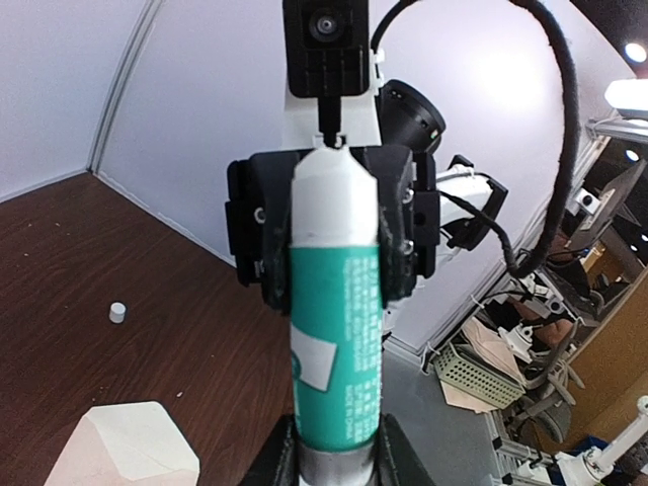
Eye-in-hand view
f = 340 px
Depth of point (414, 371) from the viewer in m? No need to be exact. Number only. 0.78
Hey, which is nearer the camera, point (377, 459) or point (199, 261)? point (377, 459)
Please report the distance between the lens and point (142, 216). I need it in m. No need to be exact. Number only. 0.69
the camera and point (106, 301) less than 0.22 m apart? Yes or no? no
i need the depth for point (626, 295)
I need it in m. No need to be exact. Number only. 2.05
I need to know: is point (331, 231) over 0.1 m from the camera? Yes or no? no
